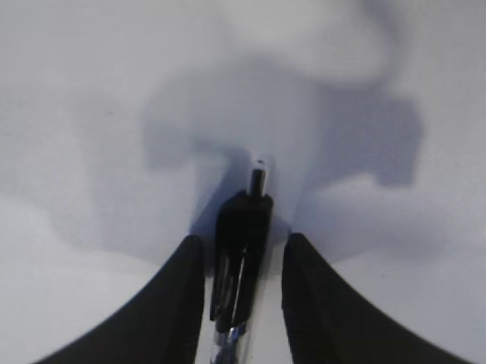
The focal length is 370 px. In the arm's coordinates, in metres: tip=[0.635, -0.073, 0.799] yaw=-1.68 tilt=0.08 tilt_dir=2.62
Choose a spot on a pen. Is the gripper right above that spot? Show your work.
Pen: at (243, 220)
Where the gripper would land: (240, 245)
Offset right in the image ≈ 0.001 m
Offset up in the image ≈ 0.015 m
Image right, in the arm's axes = (cos(yaw), sin(yaw)) = (cos(-1.68), sin(-1.68)) = (-0.109, -0.994)
Image up, in the arm's axes = (-sin(yaw), cos(yaw)) = (0.994, -0.109)
Move = offset right × image right + offset up × image up = 0.001 × (-0.109, -0.994) + 0.015 × (0.994, -0.109) = (0.015, -0.003) m
Goal = tip + move = (0.635, -0.073) + (0.015, -0.003) = (0.650, -0.076) m
Distance to move = √(0.015² + (-0.003)²) = 0.015 m
Lined up (within 0.02 m)? 0.015 < 0.02, so yes
